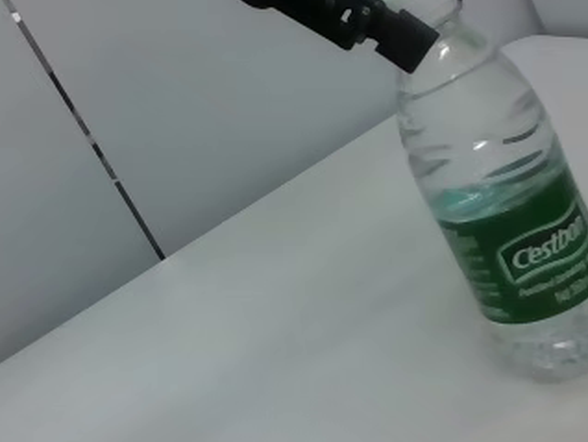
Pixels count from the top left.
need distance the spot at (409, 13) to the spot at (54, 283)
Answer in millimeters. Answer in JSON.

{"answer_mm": 515}

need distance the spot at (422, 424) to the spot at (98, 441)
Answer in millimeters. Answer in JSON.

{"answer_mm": 227}

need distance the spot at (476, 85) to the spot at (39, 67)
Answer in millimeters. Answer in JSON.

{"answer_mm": 483}

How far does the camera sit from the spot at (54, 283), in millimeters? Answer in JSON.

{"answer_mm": 878}

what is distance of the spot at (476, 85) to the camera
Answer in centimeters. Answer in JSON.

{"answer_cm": 44.5}

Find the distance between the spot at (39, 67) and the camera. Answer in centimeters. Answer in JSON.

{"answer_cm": 84.5}

